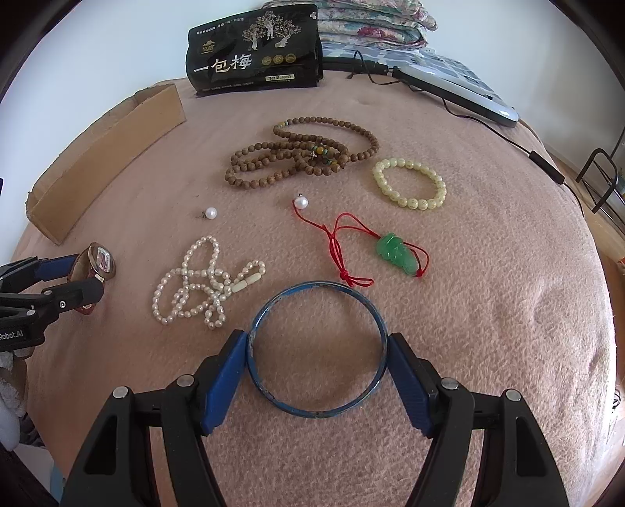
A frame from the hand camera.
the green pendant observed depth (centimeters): 13.7
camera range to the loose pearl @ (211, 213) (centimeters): 15.4
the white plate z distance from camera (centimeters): Not in view
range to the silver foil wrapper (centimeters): No silver foil wrapper in this image
